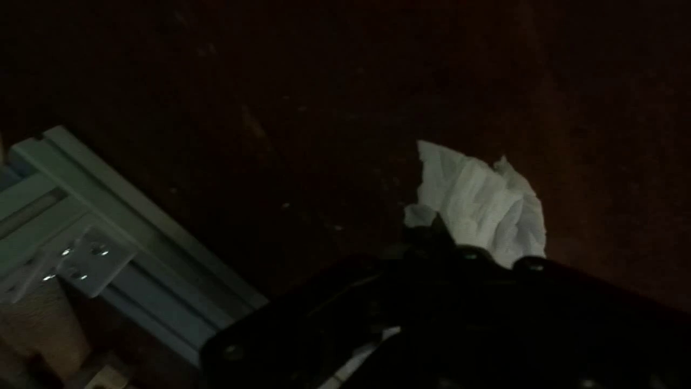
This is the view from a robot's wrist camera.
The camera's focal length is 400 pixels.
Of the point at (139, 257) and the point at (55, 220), the point at (55, 220) is higher.
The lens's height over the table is 222 millimetres.
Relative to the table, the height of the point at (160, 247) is 25 millimetres.
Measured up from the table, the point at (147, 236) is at 24 millimetres.
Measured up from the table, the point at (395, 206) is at 0 millimetres.
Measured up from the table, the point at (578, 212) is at 0 millimetres.
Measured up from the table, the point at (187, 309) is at 32 millimetres.
